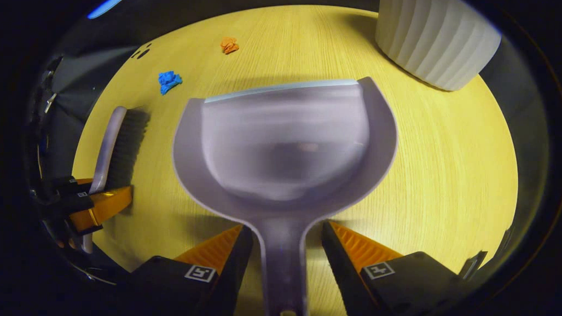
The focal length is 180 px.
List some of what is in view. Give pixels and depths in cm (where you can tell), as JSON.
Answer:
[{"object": "lilac dustpan", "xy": [289, 143], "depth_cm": 16.3}, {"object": "white ribbed garbage bin", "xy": [431, 33]}]

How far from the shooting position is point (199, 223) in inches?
6.13

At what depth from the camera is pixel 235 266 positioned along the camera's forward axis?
85mm

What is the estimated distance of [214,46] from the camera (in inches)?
9.80

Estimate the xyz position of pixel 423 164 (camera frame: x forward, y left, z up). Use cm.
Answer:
(14.1, -15.1, -0.9)

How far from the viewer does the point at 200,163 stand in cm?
16.1

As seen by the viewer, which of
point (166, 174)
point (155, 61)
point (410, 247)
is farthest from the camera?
point (155, 61)

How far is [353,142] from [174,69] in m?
0.332

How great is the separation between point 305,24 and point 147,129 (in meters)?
0.353

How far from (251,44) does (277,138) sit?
0.693ft

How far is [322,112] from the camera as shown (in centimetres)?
16.4

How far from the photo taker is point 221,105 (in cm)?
17.6

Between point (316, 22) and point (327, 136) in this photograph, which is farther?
point (316, 22)

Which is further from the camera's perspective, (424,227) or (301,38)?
(301,38)

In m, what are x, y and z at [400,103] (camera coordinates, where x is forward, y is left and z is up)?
(0.167, -0.146, 0.074)

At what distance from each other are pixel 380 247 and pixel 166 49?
56.1 cm

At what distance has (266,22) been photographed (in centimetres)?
26.0

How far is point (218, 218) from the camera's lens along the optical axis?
0.510 feet
